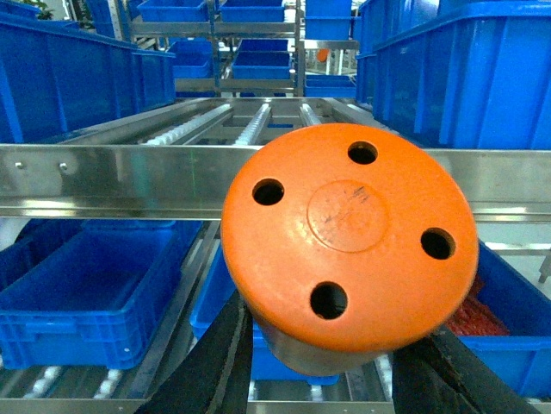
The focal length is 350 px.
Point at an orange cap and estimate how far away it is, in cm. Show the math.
Location: (349, 232)
Edge pixels: (222, 238), (476, 238)
Apparent size = 476 - 222 = 254 px
True size ≈ 4.8 cm
Depth = focal length · true size / apparent size = 350 · 4.8 / 254 = 6.6 cm
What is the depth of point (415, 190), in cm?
6.6
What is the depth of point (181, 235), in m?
1.210
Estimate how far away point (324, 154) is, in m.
0.069
